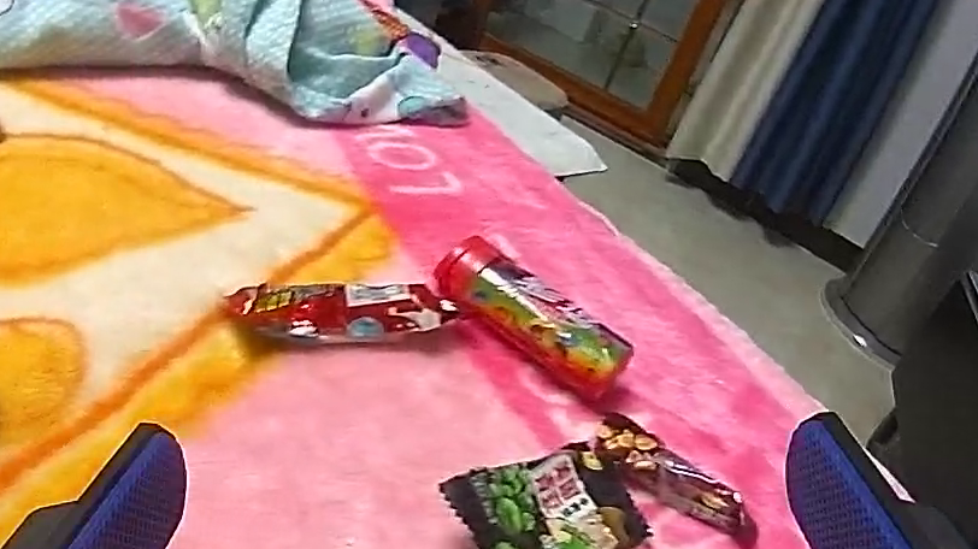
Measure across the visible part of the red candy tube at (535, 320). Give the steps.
Physical span ≈ 9.2 cm
Opposite edges: (446, 256), (615, 378)
Span in pixels = sqrt((615 - 446)^2 + (378 - 256)^2) = 208 px
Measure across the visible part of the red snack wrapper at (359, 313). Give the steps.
Physical span ≈ 9.6 cm
Opposite edges: (225, 313), (458, 313)
Span in pixels = 458 - 225 = 233 px
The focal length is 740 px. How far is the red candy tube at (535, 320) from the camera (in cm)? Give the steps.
Distance = focal length * physical span / span in pixels = 740 * 9.2 / 208 = 32.7 cm
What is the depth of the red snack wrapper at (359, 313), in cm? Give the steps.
Distance = focal length * physical span / span in pixels = 740 * 9.6 / 233 = 30.5 cm
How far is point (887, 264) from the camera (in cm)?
173.6
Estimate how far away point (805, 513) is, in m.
0.099
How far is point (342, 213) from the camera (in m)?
0.371
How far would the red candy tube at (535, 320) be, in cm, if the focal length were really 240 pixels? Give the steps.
Distance = focal length * physical span / span in pixels = 240 * 9.2 / 208 = 10.6 cm
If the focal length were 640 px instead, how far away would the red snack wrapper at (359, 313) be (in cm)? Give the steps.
Distance = focal length * physical span / span in pixels = 640 * 9.6 / 233 = 26.4 cm
